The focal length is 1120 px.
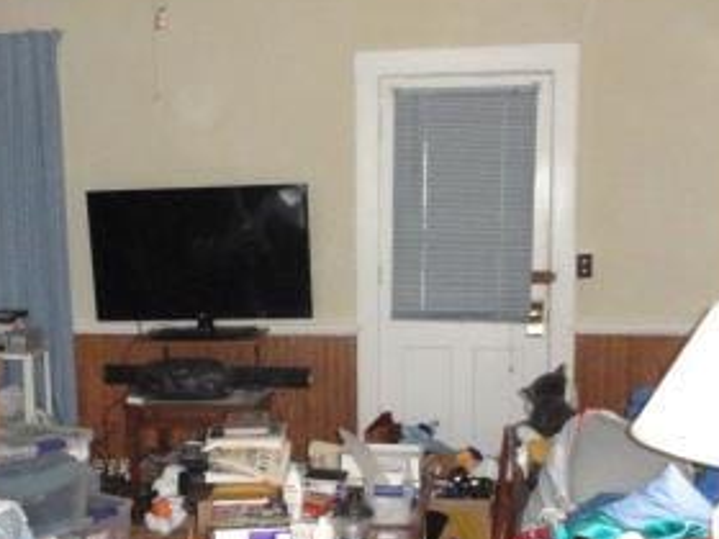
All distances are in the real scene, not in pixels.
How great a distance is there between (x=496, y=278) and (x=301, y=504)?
2.25m

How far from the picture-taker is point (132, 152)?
5.32 meters

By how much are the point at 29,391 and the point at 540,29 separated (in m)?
2.81

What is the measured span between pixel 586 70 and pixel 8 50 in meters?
2.66

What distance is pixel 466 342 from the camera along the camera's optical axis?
207 inches

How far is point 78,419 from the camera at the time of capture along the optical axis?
5349mm

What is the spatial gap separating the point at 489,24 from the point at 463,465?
1.96 meters

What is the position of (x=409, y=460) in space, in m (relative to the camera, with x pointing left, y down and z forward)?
(-0.18, 0.69, 4.05)

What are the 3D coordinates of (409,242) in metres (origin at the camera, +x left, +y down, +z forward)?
(-0.23, -0.12, 5.28)

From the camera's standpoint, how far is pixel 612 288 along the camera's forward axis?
518 cm

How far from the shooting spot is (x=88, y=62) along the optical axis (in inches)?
209

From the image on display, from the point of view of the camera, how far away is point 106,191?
17.0ft

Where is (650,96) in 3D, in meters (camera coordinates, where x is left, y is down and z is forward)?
(-1.27, -0.75, 5.09)

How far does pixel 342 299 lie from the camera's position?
5.29 metres

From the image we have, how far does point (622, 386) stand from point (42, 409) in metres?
2.69

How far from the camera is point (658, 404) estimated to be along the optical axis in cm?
234

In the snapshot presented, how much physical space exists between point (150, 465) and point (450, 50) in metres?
2.33

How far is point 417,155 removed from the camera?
524cm
